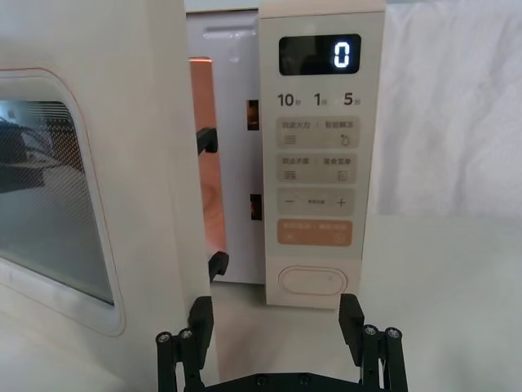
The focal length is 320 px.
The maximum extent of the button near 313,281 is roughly 58 millimeters.
